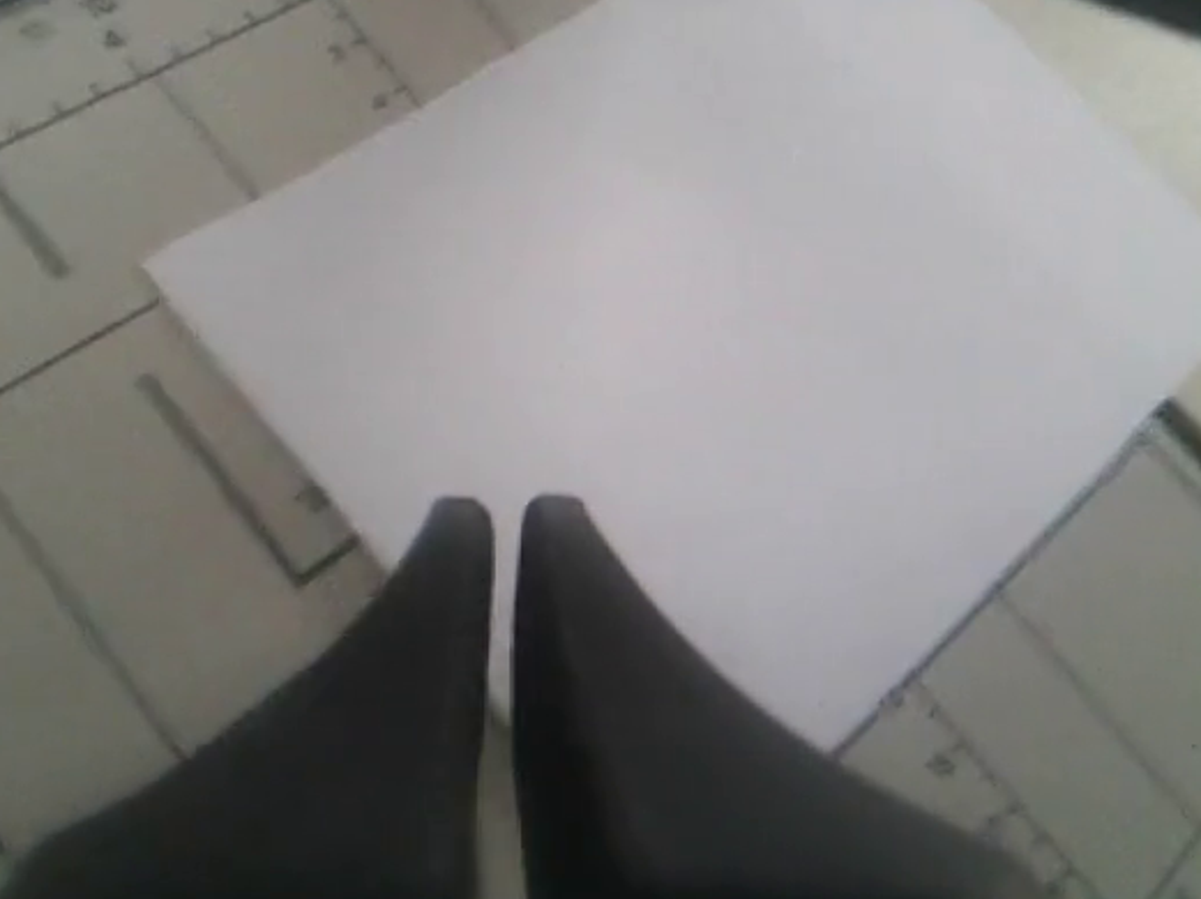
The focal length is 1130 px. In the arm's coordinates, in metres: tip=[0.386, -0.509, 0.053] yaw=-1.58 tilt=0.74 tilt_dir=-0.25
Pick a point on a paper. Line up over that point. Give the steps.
Paper: pixel (771, 266)
Spot straight below the gripper: (492, 646)
Error right in the image ≈ 0.044 m
Error up in the image ≈ 0.058 m
Image right, in the arm's axes = (cos(yaw), sin(yaw)) = (cos(-1.58), sin(-1.58)) = (-0.009, -1.000)
Image up, in the arm's axes = (-sin(yaw), cos(yaw)) = (1.000, -0.009)
Move = error right · image right + error up · image up = 0.044 · (-0.009, -1.000) + 0.058 · (1.000, -0.009) = (0.058, -0.045) m
New position = tip + move = (0.386, -0.509) + (0.058, -0.045) = (0.444, -0.554) m
Length of the move = √(0.058² + (-0.045)²) = 0.073 m
Lined up already (within 0.02 m)? 0.073 ≥ 0.02, so no
